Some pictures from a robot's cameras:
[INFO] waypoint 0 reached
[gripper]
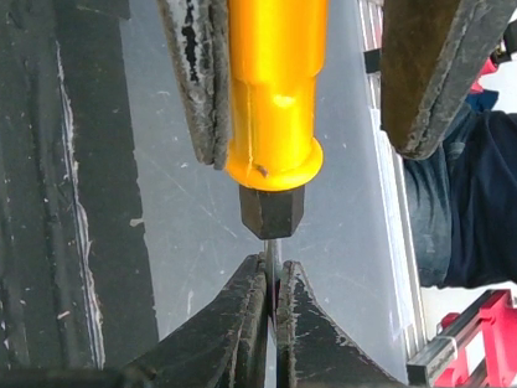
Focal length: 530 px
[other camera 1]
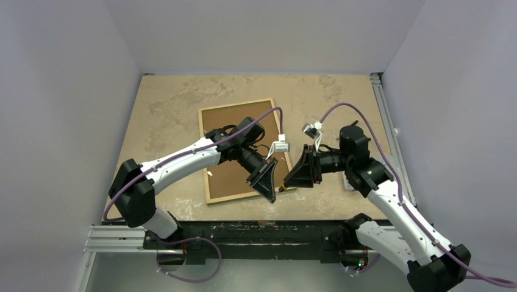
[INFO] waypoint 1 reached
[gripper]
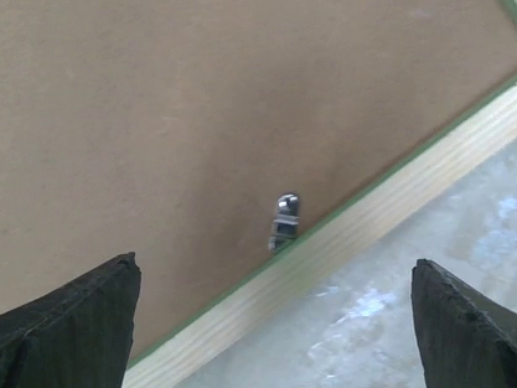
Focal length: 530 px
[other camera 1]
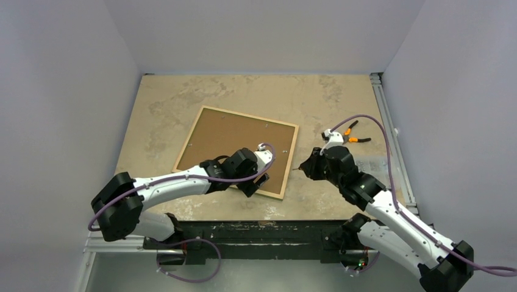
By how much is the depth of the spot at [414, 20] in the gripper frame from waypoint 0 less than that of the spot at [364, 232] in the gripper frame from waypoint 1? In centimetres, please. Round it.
11 cm
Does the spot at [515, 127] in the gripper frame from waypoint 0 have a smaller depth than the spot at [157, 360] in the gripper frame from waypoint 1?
no
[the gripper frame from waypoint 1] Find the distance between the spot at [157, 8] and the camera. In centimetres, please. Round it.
18 cm
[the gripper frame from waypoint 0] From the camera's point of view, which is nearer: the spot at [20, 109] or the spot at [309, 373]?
the spot at [309, 373]
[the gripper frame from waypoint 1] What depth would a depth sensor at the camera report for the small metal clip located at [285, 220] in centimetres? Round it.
19 cm
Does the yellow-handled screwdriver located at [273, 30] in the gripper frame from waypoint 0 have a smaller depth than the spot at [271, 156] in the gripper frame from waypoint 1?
yes
